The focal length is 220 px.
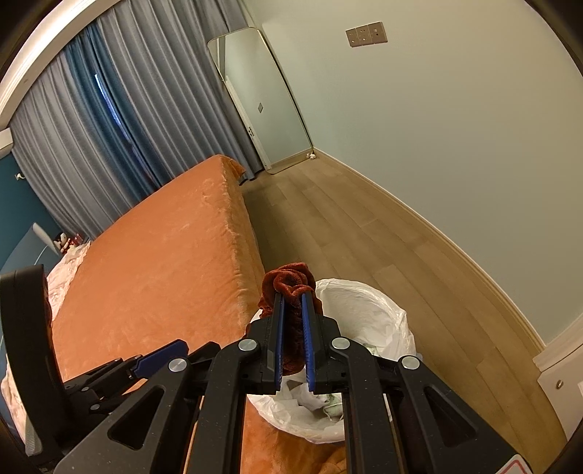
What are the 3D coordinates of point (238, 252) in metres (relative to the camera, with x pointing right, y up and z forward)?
(-0.153, -0.021, 0.625)

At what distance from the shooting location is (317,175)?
1.72 metres

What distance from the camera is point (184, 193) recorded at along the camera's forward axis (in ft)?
3.50

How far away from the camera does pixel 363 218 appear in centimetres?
122.1

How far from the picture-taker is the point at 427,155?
2.429ft

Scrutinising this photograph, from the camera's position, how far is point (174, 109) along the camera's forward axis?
4.809ft

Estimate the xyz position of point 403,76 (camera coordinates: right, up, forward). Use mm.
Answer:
(411, 625, 589)

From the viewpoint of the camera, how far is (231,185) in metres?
1.08

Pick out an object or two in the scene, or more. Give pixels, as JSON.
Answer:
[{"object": "mirror", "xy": [262, 98]}]

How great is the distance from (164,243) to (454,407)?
90.0cm

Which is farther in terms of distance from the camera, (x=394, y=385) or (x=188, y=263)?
(x=188, y=263)

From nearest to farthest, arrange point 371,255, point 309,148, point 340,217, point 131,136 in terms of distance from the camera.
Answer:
point 371,255, point 340,217, point 131,136, point 309,148

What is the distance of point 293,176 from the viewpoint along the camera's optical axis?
6.077 ft

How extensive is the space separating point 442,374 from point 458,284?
384 mm

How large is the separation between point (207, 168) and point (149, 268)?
2.587ft

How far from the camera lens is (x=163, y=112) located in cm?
144.7

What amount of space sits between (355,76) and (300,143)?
3.937 feet

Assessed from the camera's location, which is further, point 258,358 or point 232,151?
point 232,151
